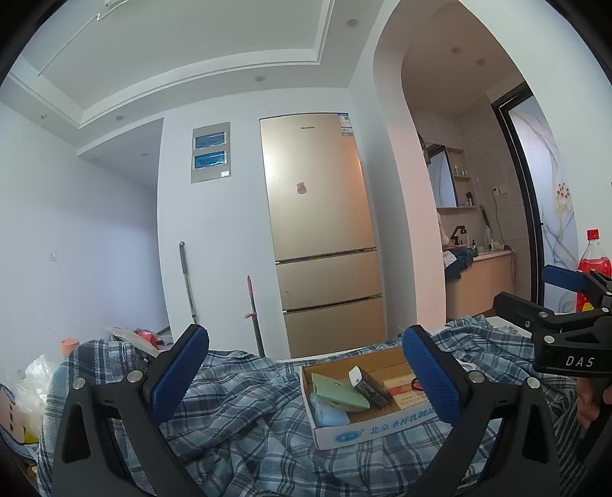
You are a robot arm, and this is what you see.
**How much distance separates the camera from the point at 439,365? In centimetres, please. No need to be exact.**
About 7 cm.

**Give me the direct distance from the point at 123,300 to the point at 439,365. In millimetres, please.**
About 3354 mm.

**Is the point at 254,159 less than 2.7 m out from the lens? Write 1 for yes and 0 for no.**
1

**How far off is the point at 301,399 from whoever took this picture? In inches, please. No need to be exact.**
About 13 in.

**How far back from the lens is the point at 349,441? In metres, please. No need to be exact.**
About 0.21 m.

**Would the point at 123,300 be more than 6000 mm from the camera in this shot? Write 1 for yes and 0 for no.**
0

